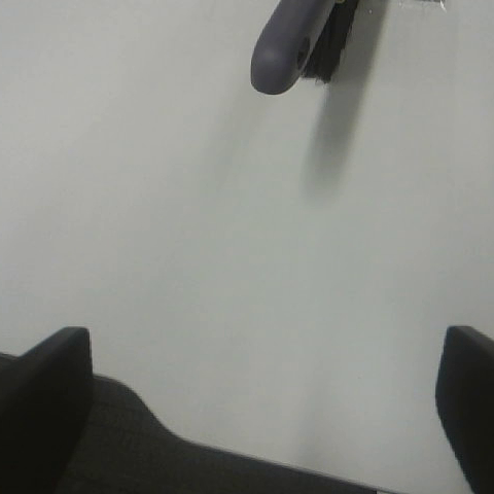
From the wrist cam's point of view, where is the brush handle relative to the gripper's aim, horizontally and vertically?
Options: right by 2 cm, up by 7 cm | right by 2 cm, down by 7 cm
right by 2 cm, up by 7 cm
How far must I push the gripper forward so the fingertips line up with the brush handle?
Options: 14 cm | 30 cm | 21 cm
21 cm
